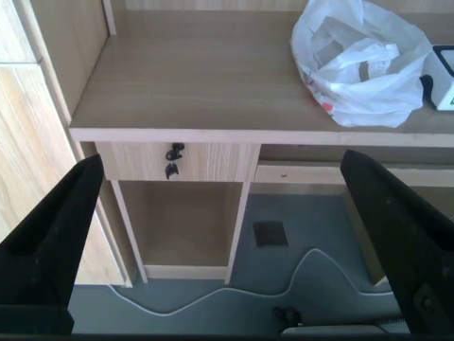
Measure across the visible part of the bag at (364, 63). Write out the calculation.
Real span ≈ 20.0 cm
Endpoints: (296, 62), (422, 64)
Span in the image = √((422 - 296)² + (64 - 62)²) = 126 px
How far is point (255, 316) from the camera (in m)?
0.985
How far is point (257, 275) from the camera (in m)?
1.062
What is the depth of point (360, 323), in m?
0.974
